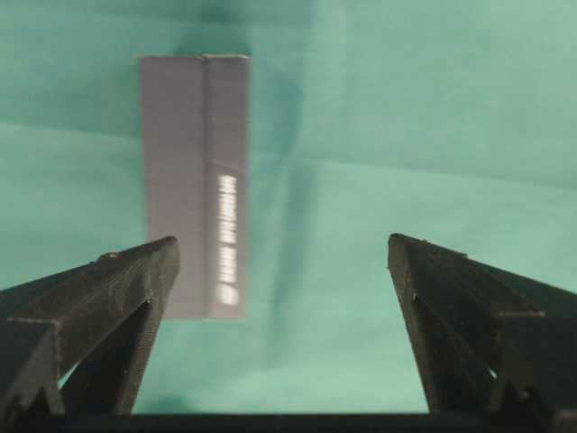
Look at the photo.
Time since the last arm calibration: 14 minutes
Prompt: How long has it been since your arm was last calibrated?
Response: It has been 14 minutes since the last arm calibration.

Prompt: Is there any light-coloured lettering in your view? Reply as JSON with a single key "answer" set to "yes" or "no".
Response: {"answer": "yes"}

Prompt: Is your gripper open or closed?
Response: The gripper is open.

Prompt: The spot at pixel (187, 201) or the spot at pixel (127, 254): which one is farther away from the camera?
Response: The spot at pixel (187, 201)

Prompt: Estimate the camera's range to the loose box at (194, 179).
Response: 307 mm

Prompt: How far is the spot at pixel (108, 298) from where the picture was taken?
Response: 116 mm

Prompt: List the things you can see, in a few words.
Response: Grey box-like object, green cloth-like surface, gripper fingers

